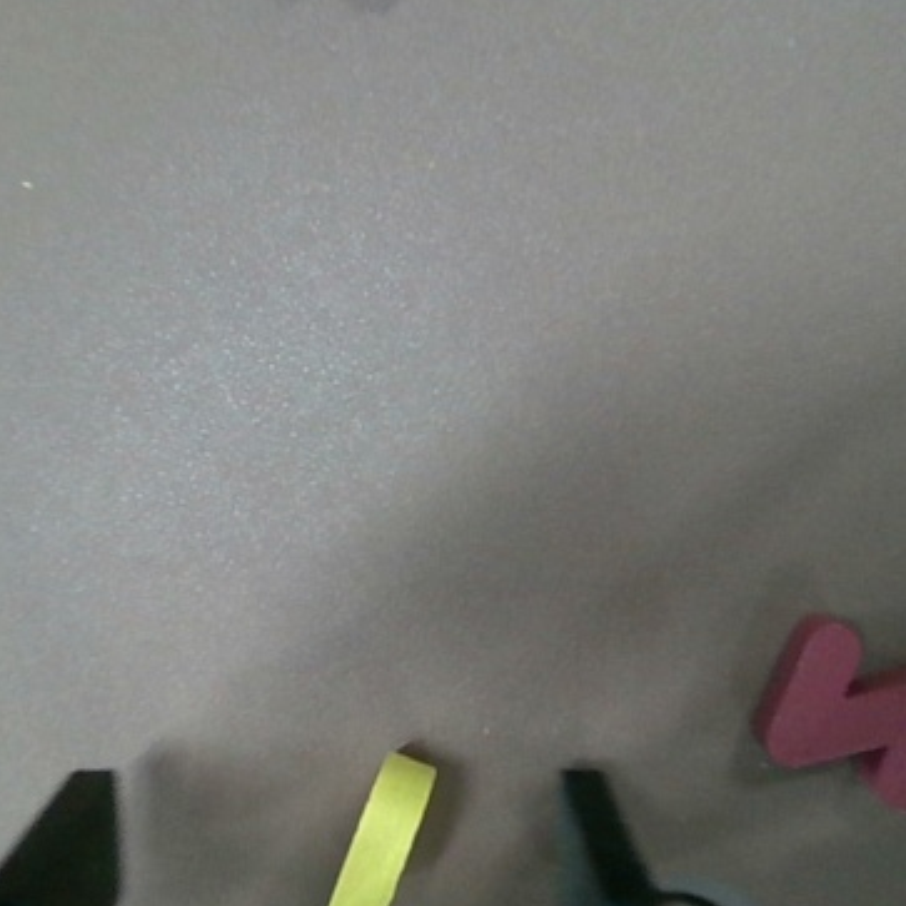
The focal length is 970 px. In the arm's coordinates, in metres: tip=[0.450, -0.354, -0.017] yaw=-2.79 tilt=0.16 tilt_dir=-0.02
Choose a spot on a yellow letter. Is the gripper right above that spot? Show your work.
Yellow letter: pixel (380, 852)
Spot straight below the gripper: (336, 808)
Offset right in the picture ~ 0.012 m
Offset up in the picture ~ 0.003 m
Picture right, in the arm's axes = (cos(yaw), sin(yaw)) = (cos(-2.79), sin(-2.79)) = (-0.939, -0.344)
Picture up, in the arm's axes = (-sin(yaw), cos(yaw)) = (0.344, -0.939)
Move = offset right * picture right + offset up * picture up = 0.012 * (-0.939, -0.344) + 0.003 * (0.344, -0.939) = (-0.010, -0.007) m
Target = tip + move = (0.450, -0.354) + (-0.010, -0.007) = (0.440, -0.361) m
Distance to move = sqrt((-0.010)**2 + (-0.007)**2) = 0.012 m
Lined up (within 0.02 m)? 0.012 < 0.02, so yes
